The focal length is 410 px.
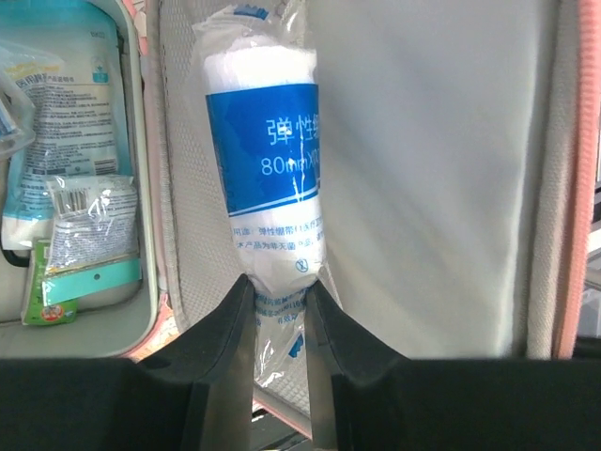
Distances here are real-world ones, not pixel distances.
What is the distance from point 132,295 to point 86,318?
40 millimetres

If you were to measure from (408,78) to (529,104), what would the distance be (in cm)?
3.9

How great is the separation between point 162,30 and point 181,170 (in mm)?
84

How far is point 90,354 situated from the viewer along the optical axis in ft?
0.929

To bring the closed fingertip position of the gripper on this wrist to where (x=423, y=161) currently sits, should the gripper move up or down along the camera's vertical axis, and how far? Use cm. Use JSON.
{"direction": "up", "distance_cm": 4.2}

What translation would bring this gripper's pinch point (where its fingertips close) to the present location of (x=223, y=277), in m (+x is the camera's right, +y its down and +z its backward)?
(-0.038, 0.010, -0.084)

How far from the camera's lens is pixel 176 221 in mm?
266

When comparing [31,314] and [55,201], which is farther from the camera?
[31,314]

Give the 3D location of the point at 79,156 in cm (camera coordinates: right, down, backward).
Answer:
(-15.5, -4.8, -27.7)

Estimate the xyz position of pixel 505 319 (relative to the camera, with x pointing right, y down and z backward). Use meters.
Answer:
(0.062, 0.028, -0.122)

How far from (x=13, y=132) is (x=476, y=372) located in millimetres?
307

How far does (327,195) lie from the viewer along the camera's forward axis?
0.170 m

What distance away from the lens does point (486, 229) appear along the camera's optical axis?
0.121 m

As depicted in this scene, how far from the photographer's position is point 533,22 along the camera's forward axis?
0.102 m

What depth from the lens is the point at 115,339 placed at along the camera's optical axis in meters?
0.292

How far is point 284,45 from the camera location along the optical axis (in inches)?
4.33

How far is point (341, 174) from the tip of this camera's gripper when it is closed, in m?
0.049

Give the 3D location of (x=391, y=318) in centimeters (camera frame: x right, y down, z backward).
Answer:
(3.6, 3.7, -16.2)

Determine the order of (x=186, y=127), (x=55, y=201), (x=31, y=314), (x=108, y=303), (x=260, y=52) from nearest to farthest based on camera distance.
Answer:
1. (x=260, y=52)
2. (x=186, y=127)
3. (x=55, y=201)
4. (x=31, y=314)
5. (x=108, y=303)

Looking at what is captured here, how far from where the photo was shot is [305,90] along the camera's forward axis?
11.5cm

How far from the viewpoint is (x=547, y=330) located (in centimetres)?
11.5

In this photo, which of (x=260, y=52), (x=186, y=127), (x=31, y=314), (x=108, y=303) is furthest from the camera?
(x=108, y=303)

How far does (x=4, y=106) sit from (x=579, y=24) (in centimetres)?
30.2

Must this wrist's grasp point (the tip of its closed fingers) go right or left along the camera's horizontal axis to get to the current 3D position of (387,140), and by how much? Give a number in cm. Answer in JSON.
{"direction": "right", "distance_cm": 3.7}

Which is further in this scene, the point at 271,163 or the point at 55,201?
the point at 55,201

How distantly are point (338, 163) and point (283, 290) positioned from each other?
0.196 ft

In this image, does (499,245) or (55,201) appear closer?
(499,245)
